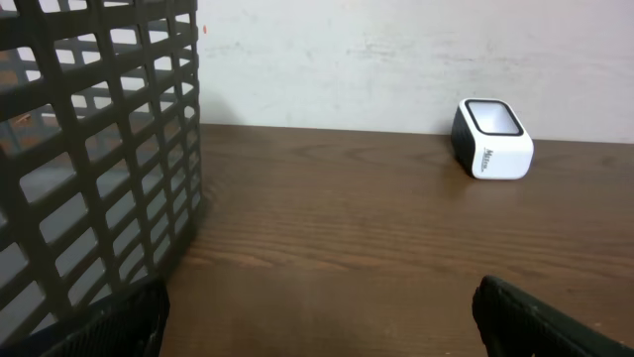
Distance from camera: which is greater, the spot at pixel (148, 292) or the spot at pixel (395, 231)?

The spot at pixel (395, 231).

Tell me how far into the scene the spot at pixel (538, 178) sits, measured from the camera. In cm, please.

48.9 centimeters.

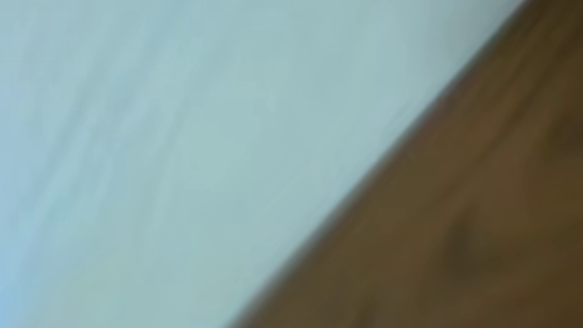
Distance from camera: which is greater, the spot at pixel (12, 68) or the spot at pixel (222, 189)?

The spot at pixel (222, 189).

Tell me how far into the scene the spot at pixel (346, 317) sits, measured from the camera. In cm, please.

32.7 centimeters.

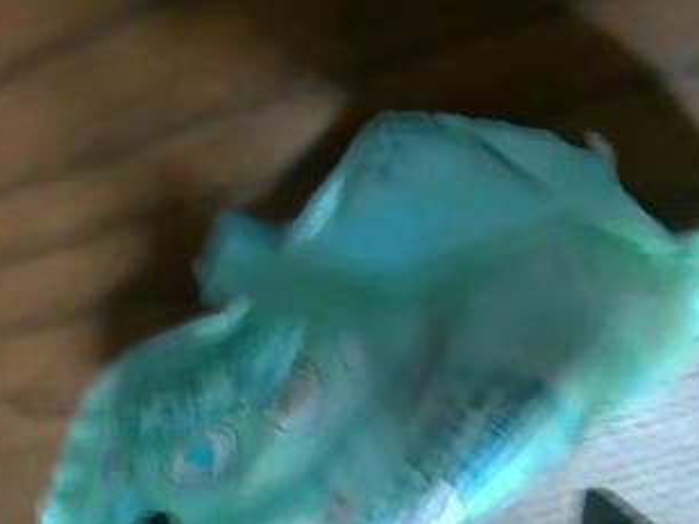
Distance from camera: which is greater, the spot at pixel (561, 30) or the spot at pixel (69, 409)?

The spot at pixel (69, 409).

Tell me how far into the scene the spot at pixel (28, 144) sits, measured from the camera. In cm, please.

12.1 centimeters.

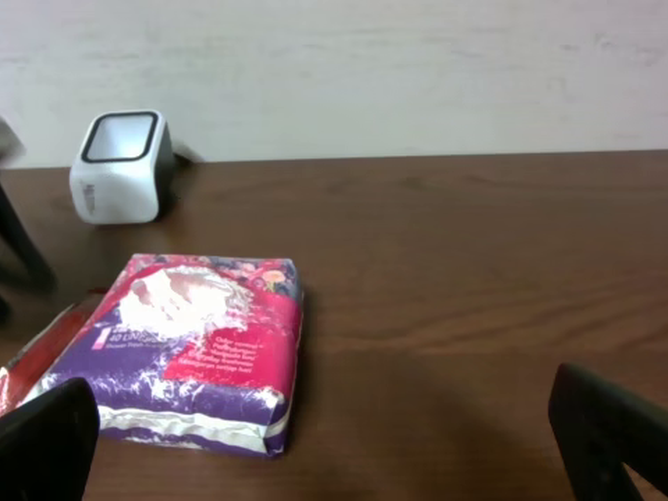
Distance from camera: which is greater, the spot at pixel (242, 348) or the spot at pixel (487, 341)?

The spot at pixel (487, 341).

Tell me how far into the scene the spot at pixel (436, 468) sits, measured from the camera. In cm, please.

24.9 centimeters.

